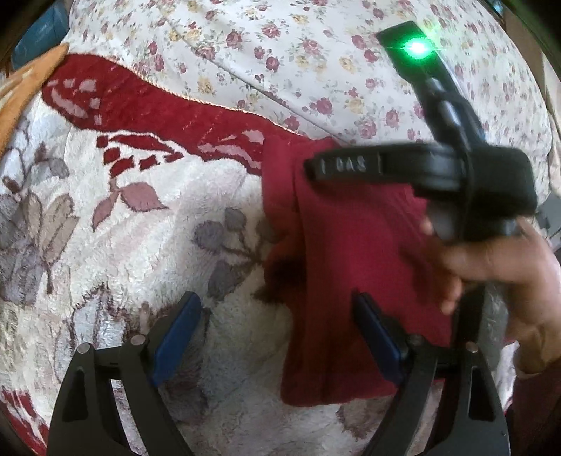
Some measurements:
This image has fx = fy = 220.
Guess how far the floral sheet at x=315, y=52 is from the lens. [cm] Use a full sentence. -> The estimated depth of the floral sheet at x=315, y=52 from the camera is 21.8 centimeters.
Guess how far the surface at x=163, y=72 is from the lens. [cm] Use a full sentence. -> The estimated depth of the surface at x=163, y=72 from the camera is 21.8 centimeters.
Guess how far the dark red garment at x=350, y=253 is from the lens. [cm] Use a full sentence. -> The estimated depth of the dark red garment at x=350, y=253 from the camera is 12.5 centimeters.
